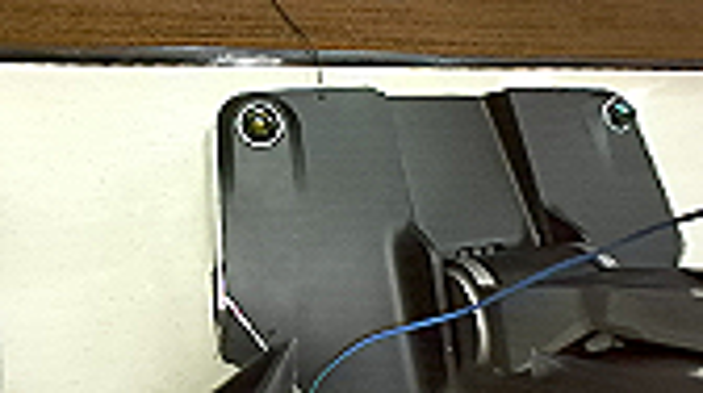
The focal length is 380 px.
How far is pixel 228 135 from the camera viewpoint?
0.443m

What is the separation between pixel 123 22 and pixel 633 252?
0.941 meters

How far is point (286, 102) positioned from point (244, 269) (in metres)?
0.210

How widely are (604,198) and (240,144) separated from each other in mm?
516

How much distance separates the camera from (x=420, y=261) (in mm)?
441

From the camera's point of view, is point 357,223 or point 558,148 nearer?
point 357,223

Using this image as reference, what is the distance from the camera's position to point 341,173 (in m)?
0.462

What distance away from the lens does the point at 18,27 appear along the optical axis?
0.665m

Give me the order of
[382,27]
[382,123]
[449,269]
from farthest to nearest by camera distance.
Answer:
1. [382,27]
2. [382,123]
3. [449,269]

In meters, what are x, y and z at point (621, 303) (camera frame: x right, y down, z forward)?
(0.197, 0.078, 0.277)

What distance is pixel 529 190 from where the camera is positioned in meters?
0.535

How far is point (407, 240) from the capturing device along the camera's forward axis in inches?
17.63

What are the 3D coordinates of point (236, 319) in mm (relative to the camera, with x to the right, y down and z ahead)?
(-120, 129, 397)

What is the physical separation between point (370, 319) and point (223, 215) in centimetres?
19.8

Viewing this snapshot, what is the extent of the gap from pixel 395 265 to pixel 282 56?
0.531 metres

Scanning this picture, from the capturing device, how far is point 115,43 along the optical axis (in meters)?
0.698

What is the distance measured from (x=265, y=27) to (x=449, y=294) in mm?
642

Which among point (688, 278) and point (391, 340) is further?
point (391, 340)

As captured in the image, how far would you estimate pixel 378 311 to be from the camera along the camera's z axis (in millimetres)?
417

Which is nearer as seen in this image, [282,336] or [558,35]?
[282,336]

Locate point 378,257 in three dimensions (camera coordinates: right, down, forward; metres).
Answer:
(0.031, 0.070, 0.437)

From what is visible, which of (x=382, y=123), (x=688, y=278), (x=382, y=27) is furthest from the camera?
(x=382, y=27)

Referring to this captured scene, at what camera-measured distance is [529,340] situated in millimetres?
342
